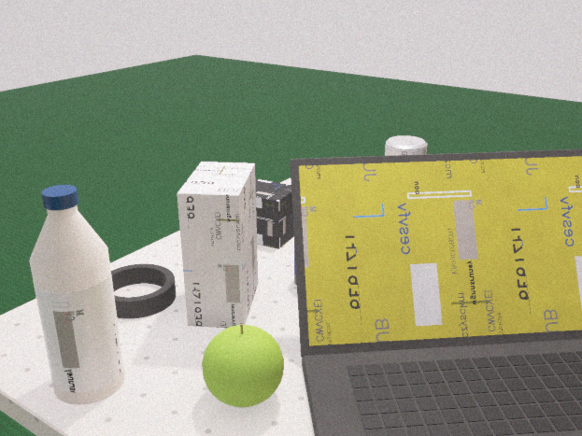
Between the bottle at (76,302) and the laptop at (467,308), what's the distance? Answer in inches. Roughly is fine.
16
please estimate depth for the bottle at (76,302)
Answer in inches. Roughly is fine.
22
Need the farther of the laptop at (467,308) and the point at (54,289) from the camera.
laptop at (467,308)
does the camera sit more than 10 inches from the point at (496,331)
Yes.
How far is the box at (219,243) from where the picture was taken? Answer in inches. Roughly is fine.
27
How far does the point at (318,217) lie from the point of view of this shot? Answer in inches. Roughly is fine.
27
Judge whether the point at (344,294) lies more than 19 inches away from the camera.
Yes.
In this photo, does the point at (201,175) lie less than 70 inches from the point the shot was taken from?
Yes.
